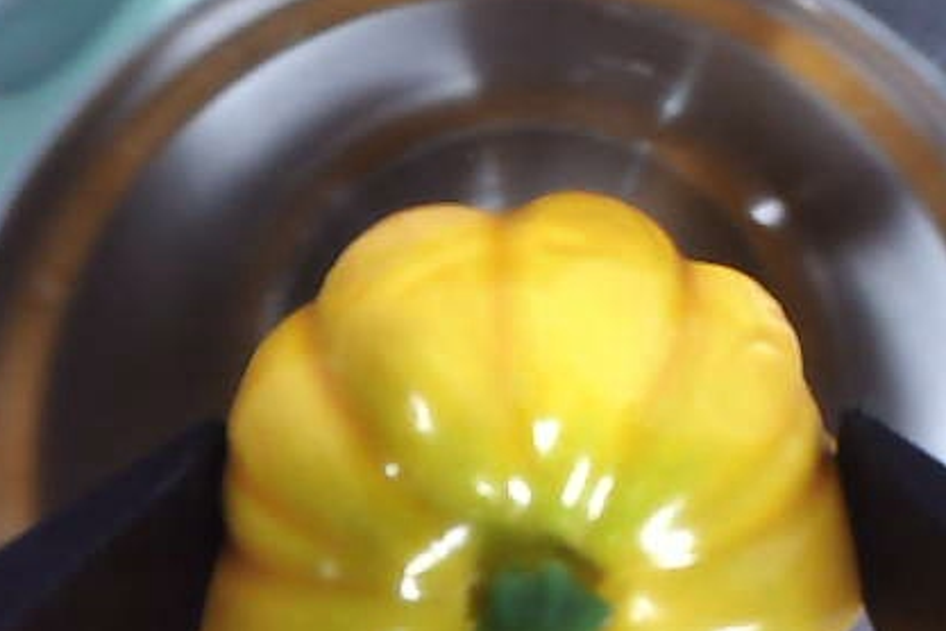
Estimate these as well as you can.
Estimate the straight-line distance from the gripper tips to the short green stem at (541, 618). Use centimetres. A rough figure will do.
4 cm.
